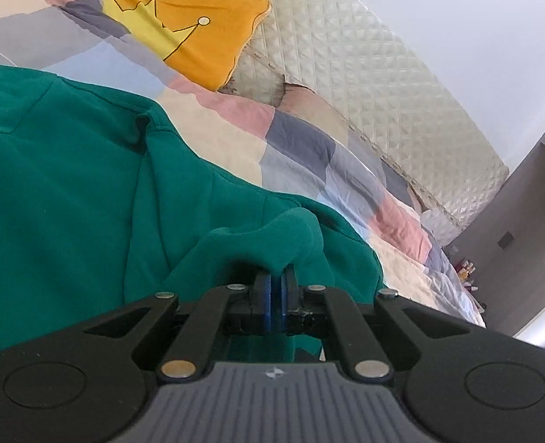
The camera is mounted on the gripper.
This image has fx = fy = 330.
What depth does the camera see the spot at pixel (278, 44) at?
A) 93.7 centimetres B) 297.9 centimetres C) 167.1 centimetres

A)

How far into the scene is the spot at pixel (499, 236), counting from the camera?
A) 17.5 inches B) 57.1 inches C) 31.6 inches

B)

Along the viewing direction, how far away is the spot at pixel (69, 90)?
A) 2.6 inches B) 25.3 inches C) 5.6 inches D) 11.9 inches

D)

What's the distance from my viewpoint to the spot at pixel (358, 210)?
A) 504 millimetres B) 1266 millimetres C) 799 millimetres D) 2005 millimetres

C)

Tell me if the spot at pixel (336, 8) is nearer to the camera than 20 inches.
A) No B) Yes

A)

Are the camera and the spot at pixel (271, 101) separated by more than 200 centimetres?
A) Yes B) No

B)

